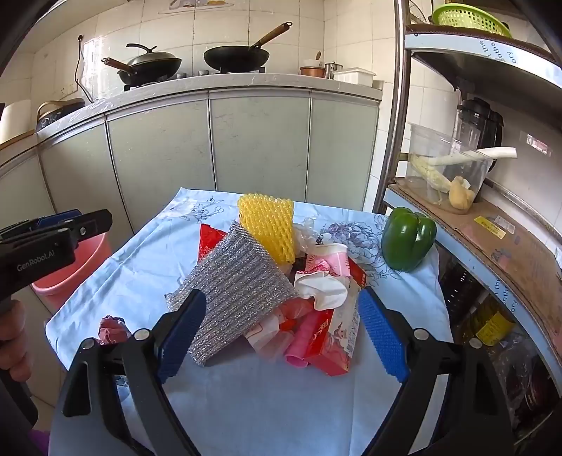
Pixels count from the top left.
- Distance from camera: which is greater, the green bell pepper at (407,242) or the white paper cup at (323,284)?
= green bell pepper
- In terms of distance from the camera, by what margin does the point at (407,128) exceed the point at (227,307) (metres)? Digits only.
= 0.553
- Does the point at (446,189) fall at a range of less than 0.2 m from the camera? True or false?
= false
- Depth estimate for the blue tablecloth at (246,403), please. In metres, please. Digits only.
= 0.142
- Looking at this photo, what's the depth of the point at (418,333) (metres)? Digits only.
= 0.068
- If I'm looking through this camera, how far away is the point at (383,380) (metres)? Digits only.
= 0.156
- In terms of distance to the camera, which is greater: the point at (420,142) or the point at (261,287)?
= point at (420,142)
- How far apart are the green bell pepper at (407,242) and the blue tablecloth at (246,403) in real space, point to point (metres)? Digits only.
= 0.264
